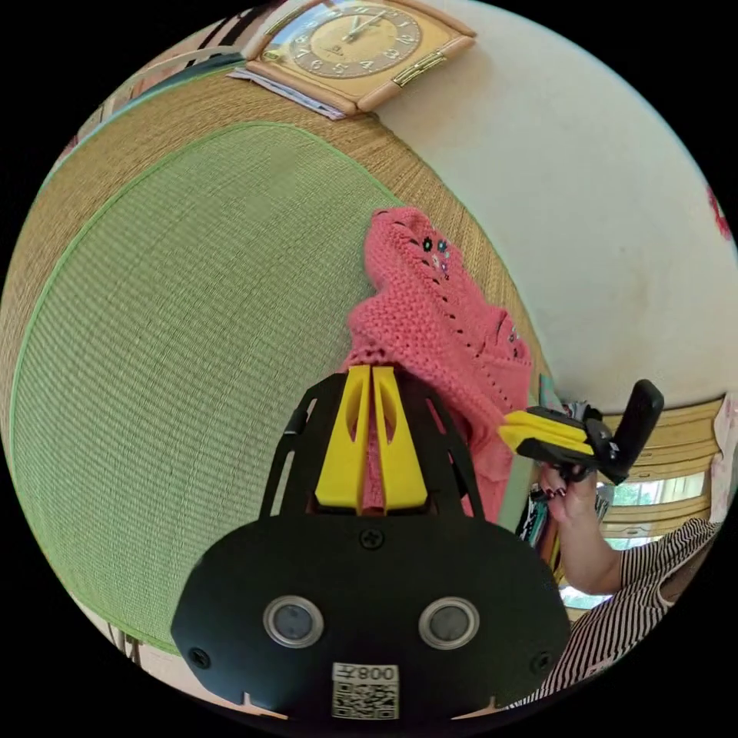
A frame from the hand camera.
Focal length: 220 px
The spot at (374, 232) appears at a camera distance of 0.200 m.
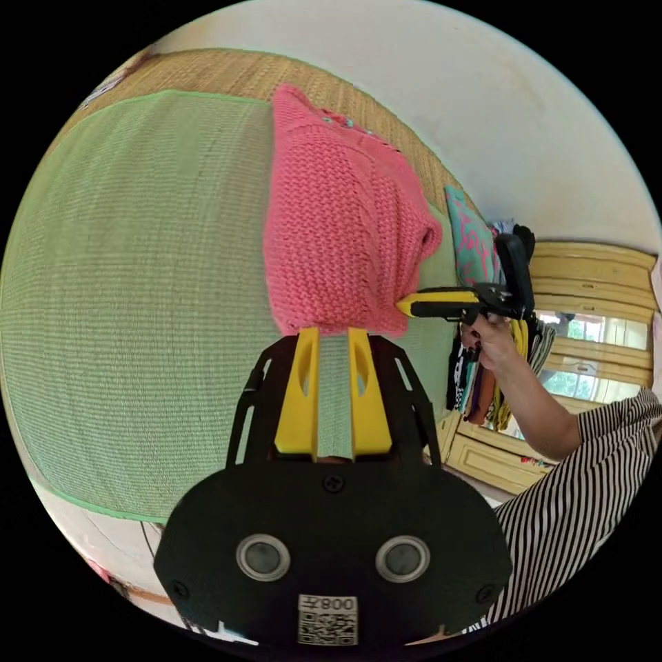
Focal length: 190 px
The spot at (451, 196) appears at a camera distance of 0.469 m.
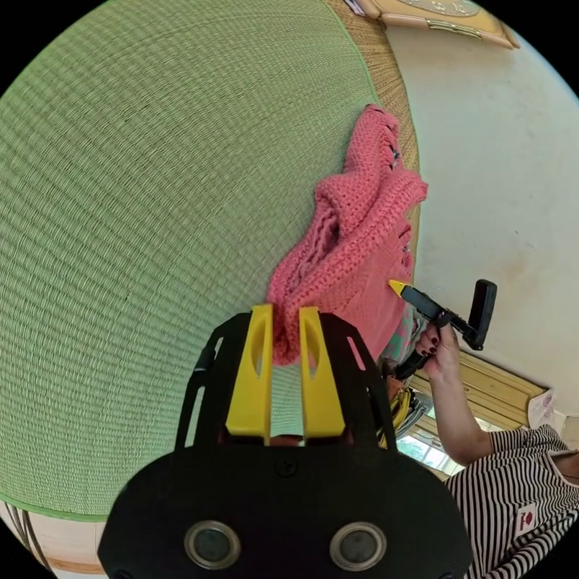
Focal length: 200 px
The spot at (343, 188) appears at a camera distance of 0.180 m.
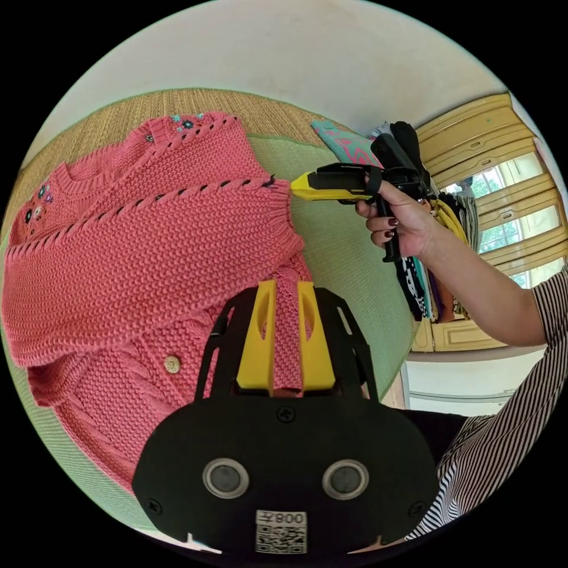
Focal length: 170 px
The spot at (275, 433) appears at a camera distance of 0.042 m.
